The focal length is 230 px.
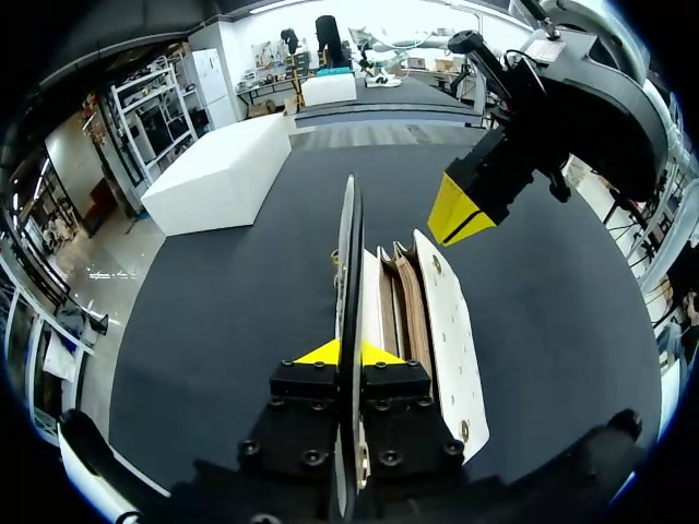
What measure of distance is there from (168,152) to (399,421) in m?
4.421

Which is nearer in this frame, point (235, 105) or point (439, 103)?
point (439, 103)

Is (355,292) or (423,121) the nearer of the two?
(355,292)

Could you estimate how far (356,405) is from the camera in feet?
0.277

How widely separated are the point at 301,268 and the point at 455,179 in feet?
1.015

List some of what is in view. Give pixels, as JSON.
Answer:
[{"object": "pockets", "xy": [400, 296]}]

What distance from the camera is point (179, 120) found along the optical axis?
2.715 meters

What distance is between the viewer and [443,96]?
1248 millimetres

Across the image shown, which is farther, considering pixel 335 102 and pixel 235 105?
pixel 235 105

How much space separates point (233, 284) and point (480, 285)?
42.6cm

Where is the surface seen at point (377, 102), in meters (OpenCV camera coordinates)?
(0.166, -0.926, 1.118)

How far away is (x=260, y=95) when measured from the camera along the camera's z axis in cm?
439.1

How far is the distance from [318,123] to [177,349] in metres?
1.130

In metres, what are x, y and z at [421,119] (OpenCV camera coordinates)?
(0.372, -0.728, 0.995)

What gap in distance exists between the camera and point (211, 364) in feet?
0.938

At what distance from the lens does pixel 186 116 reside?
276.6cm

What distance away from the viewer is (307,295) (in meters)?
0.354

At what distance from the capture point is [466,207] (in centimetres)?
12.9
